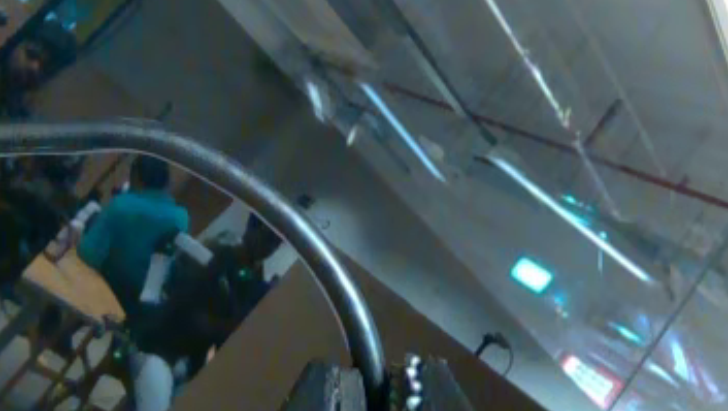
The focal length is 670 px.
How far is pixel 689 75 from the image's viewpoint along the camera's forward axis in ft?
9.10

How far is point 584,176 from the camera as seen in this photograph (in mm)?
3623

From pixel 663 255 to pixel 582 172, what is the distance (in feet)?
2.10

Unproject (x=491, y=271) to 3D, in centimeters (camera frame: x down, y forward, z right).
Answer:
(40.3, 418.6, 79.5)

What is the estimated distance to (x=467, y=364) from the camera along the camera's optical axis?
1.21 m

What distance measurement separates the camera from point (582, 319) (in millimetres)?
4026

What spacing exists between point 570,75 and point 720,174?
0.85 m

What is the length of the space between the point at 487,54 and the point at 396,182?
1.07 metres

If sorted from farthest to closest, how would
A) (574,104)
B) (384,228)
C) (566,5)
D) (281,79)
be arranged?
(384,228)
(281,79)
(574,104)
(566,5)

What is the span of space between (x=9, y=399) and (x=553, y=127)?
2720mm

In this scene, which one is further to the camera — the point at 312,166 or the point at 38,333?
the point at 312,166

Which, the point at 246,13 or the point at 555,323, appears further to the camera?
the point at 555,323

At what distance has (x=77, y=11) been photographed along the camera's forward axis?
9.423ft

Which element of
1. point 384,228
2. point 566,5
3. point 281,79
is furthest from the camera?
point 384,228

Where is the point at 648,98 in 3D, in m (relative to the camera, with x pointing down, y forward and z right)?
(-0.489, 2.987, 1.294)

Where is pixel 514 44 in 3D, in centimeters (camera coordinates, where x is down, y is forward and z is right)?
(-77.1, 314.3, 72.0)

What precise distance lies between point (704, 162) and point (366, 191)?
1794 mm

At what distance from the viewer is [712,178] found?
10.459 ft

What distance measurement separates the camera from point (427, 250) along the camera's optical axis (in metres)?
4.06

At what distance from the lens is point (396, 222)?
13.061ft

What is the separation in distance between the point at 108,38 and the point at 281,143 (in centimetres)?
102.4

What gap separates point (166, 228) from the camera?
2.57 metres

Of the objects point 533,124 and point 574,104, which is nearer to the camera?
point 574,104
